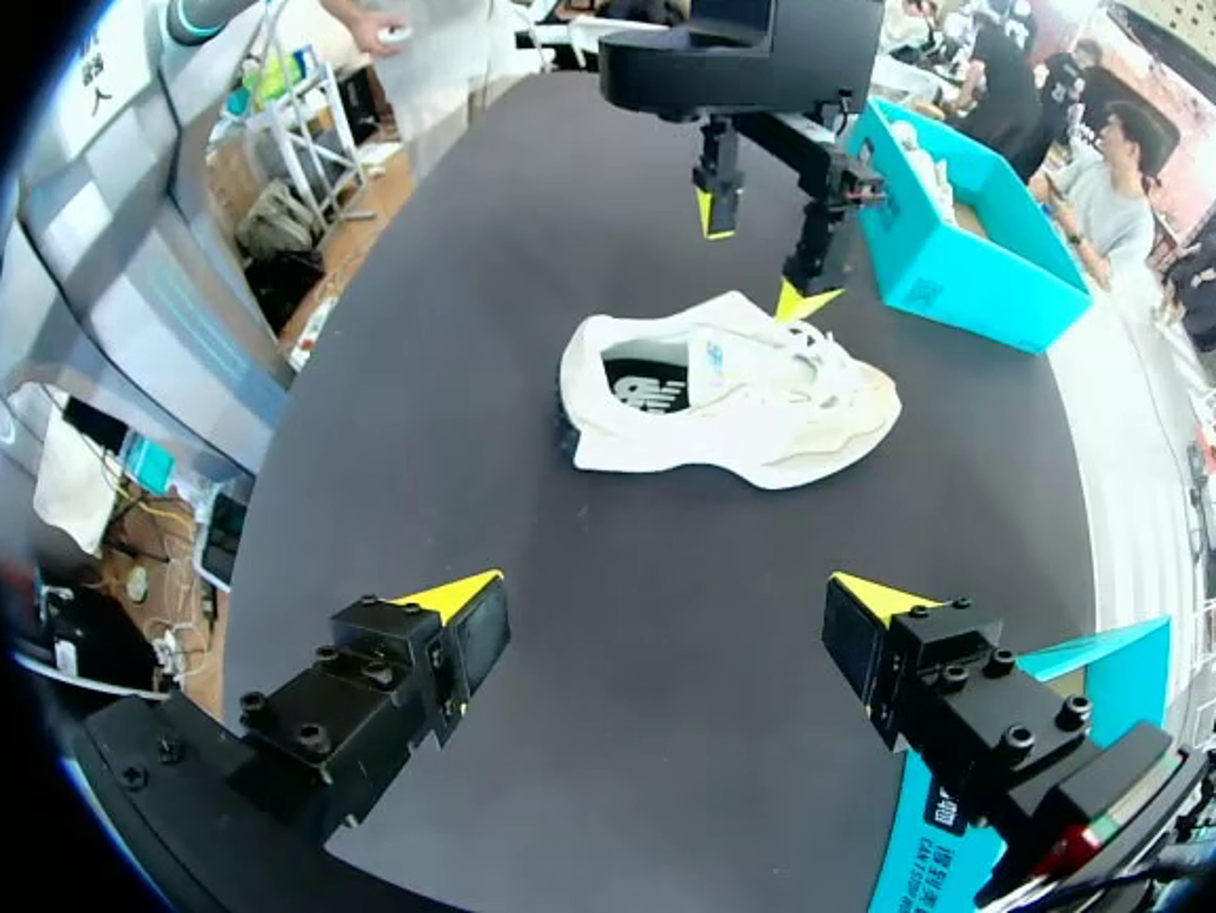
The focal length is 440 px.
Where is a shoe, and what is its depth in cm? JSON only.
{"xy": [723, 397], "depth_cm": 28.5}
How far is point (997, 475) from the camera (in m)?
0.39
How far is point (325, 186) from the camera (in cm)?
135.1
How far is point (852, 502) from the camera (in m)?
0.36
